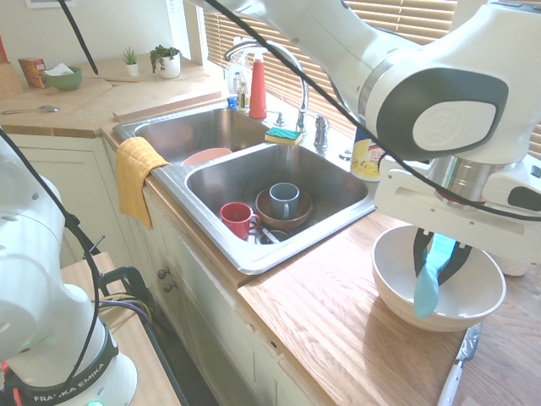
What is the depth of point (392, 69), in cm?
28.4
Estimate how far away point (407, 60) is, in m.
0.281
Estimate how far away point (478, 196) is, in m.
0.343
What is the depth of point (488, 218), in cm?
37.4
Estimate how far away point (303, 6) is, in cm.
31.5
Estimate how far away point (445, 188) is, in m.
0.360
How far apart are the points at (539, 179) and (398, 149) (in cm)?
15.7
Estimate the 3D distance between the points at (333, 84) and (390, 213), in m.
0.189
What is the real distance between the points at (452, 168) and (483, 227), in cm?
9.2
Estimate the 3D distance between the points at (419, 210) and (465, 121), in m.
0.169
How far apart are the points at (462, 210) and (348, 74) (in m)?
0.206
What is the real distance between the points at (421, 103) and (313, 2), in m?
0.147
